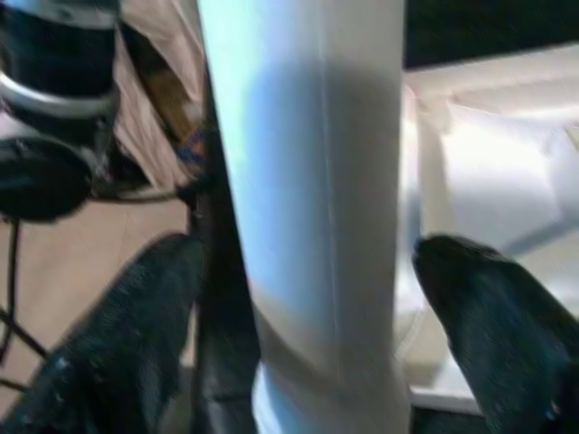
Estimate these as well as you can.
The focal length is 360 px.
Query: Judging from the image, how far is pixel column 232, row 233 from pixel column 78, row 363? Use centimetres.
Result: 30.7
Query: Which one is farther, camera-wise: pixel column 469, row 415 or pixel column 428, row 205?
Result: pixel column 428, row 205
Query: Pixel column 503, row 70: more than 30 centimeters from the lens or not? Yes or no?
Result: yes
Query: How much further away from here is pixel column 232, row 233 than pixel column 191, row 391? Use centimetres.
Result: 10.0
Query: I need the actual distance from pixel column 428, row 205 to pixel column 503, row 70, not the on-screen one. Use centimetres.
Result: 18.0
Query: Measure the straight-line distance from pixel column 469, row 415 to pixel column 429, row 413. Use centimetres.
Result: 2.2
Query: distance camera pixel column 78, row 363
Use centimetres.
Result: 5.4
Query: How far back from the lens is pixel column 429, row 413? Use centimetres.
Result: 21.6
